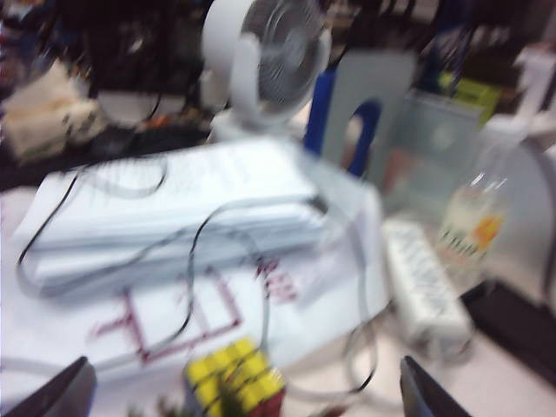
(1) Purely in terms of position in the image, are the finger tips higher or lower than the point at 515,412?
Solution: higher
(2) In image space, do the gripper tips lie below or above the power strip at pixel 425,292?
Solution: below
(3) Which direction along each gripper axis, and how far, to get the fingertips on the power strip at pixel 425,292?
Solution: right by 0.155 m, down by 0.215 m, forward by 0.253 m
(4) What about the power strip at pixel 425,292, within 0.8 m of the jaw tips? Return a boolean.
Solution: true
